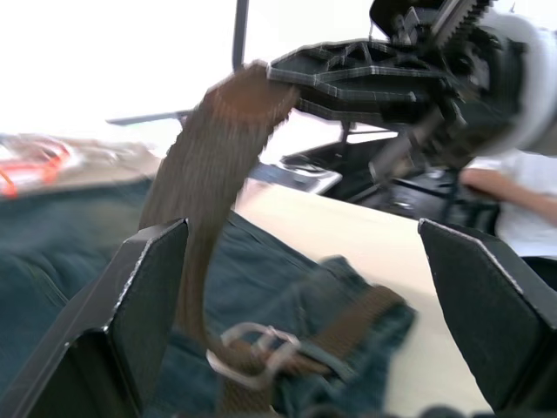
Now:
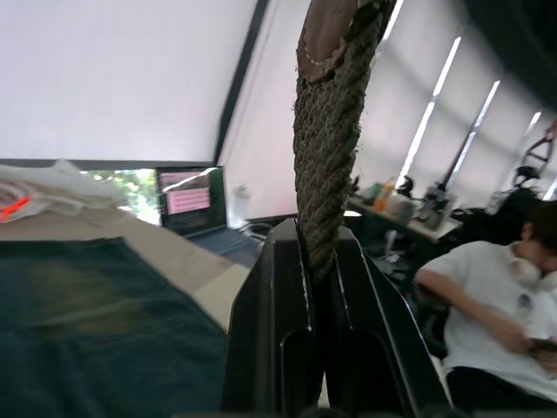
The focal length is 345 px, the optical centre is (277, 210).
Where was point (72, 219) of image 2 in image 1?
[110, 166]
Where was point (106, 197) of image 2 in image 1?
[135, 142]
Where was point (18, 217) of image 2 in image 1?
[61, 169]
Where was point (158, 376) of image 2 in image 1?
[216, 276]
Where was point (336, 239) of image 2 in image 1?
on the gripper
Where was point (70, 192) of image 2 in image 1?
[101, 142]
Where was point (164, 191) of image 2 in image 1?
hidden
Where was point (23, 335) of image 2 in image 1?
[88, 255]
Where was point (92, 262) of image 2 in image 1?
[136, 196]
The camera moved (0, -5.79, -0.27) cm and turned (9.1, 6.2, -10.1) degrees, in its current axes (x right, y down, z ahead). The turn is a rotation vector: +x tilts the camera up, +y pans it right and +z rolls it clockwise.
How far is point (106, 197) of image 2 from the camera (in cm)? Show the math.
Same point in image 1: (135, 142)
Lens distortion: small
With the camera's turn undone = (135, 142) rotated by (-9.1, -6.2, 10.1) degrees = (103, 168)
Disparity in y = 168 - 197 = -29 px
Pixels from centre = 168 - 210 = -42 px
Depth = (focal length × move down - pixels from centre × move ahead) / disparity = (345 × (-5.79) - (-42) × (-0.27)) / (-29) = (-1997.55 - 11.34) / (-29) = -2008.89 / (-29) = 69.3 cm
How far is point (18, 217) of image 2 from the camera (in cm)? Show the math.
Same point in image 1: (61, 169)
Lens distortion: small
With the camera's turn undone = (61, 169) rotated by (-9.1, -6.2, 10.1) degrees = (16, 180)
Disparity in y = 180 - 217 = -37 px
Pixels from centre = 180 - 210 = -30 px
Depth = (focal length × move down - pixels from centre × move ahead) / disparity = (345 × (-5.79) - (-30) × (-0.27)) / (-37) = (-1997.55 - 8.1) / (-37) = -2005.65 / (-37) = 54.2 cm
